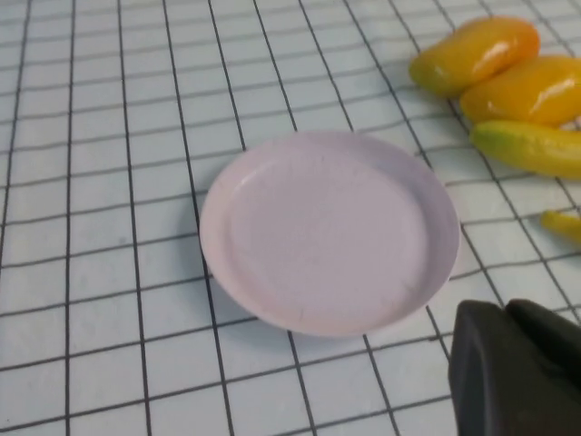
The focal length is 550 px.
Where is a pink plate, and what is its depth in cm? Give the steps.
Pixel: (326, 232)
Endpoints: (200, 233), (458, 233)
Span in pixels = 458 - 200 = 258 px
Actual span: about 18.3 cm
Depth = focal length * actual span / span in pixels = 550 * 18.3 / 258 = 39.0 cm
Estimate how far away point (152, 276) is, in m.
0.388
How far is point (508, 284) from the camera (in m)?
0.376
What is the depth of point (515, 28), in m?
0.467
